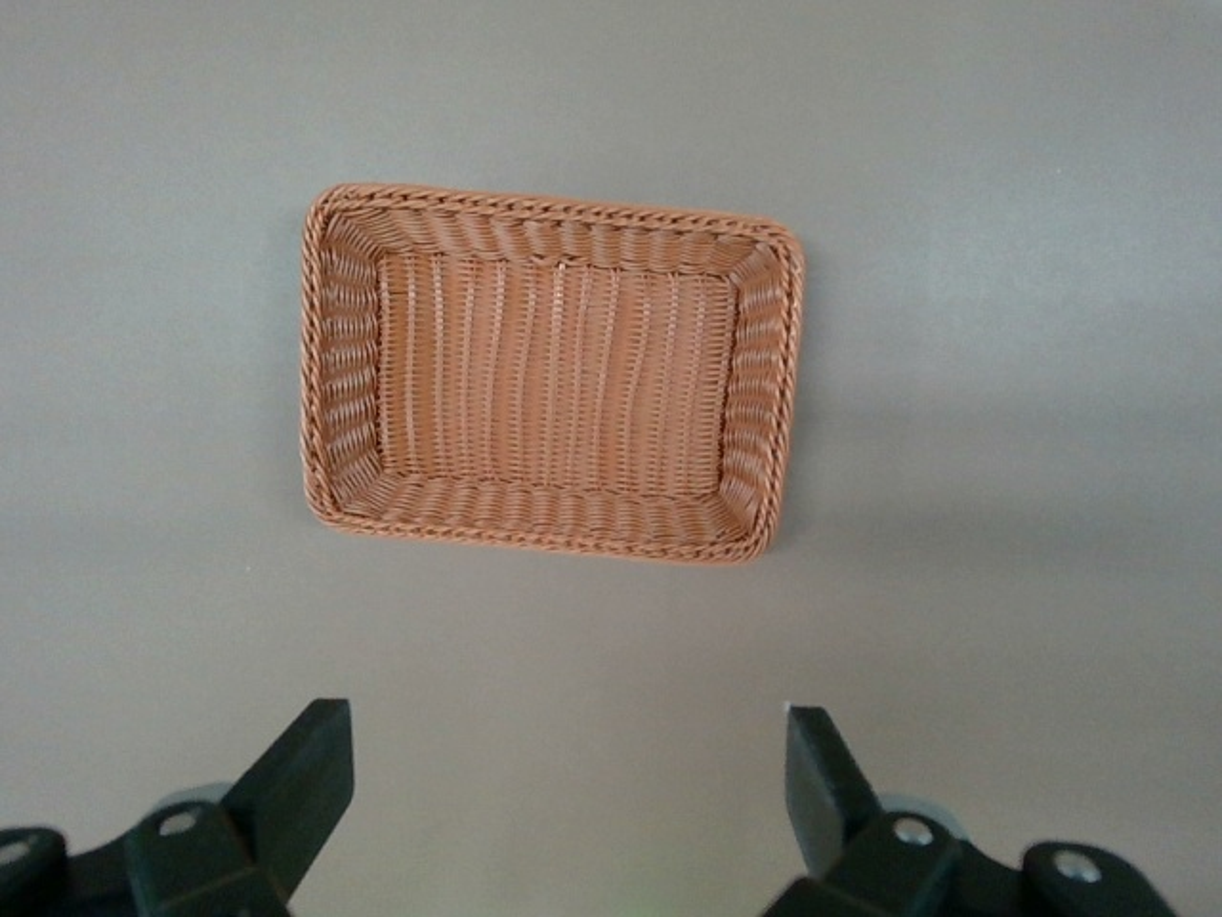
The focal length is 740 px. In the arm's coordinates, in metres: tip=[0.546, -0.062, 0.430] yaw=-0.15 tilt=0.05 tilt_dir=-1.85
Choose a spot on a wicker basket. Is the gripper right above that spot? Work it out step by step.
Wicker basket: at (554, 373)
Where the gripper would land: (607, 470)
Gap right in the picture ~ -0.039 m
Gap up in the picture ~ 0.077 m
Picture right, in the arm's axes = (cos(yaw), sin(yaw)) = (cos(-0.15), sin(-0.15)) = (0.989, -0.149)
Picture up, in the arm's axes = (-sin(yaw), cos(yaw)) = (0.149, 0.989)
Move = gap right * picture right + gap up * picture up = -0.039 * (0.989, -0.149) + 0.077 * (0.149, 0.989) = (-0.027, 0.082) m
Goal = tip + move = (0.546, -0.062) + (-0.027, 0.082) = (0.519, 0.020) m
Distance to move = sqrt((-0.027)**2 + 0.082**2) = 0.086 m
Lined up (within 0.02 m)? 0.086 >= 0.02, so no
